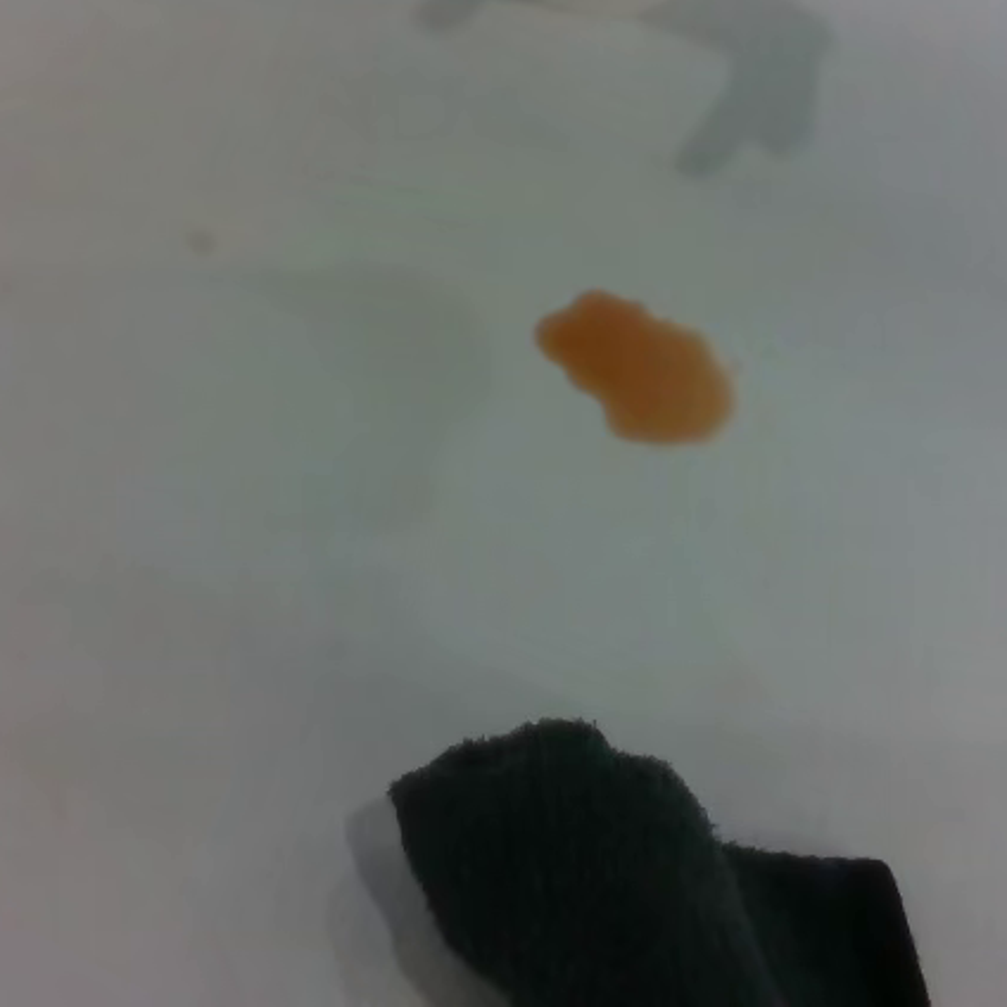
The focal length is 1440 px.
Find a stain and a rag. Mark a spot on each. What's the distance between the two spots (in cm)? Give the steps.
Stain: pixel (637, 366), depth: about 29.5 cm
Rag: pixel (642, 879), depth: about 20.2 cm
Difference in the image plane: about 7.7 cm
Depth difference = 29.5 - 20.2 = 9.3 cm
Total distance = sqrt(difference in the image plane^2 + depth difference^2) = sqrt(7.7^2 + 9.3^2) = 12.1 cm
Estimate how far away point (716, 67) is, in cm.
35.6
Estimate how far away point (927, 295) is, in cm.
32.3
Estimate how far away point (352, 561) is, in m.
0.26
